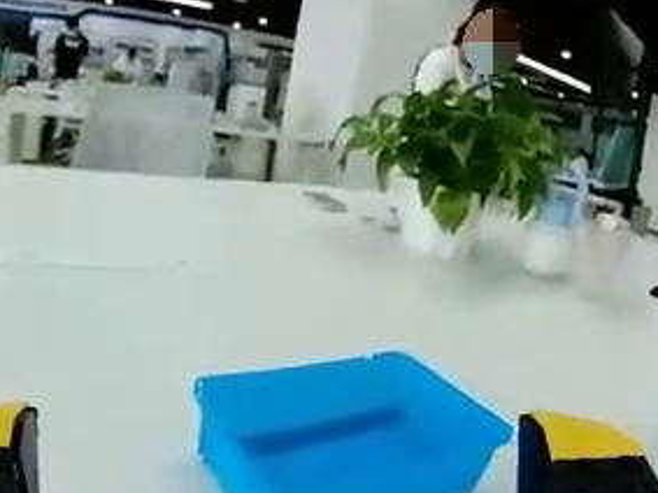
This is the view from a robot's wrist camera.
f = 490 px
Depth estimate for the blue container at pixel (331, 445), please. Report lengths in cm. 32.3 centimetres
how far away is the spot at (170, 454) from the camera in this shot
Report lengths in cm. 28.4 centimetres
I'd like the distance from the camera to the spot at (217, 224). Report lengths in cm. 81.7 centimetres
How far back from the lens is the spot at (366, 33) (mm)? 2929 millimetres
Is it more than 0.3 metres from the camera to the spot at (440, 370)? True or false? True
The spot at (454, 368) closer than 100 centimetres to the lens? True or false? True
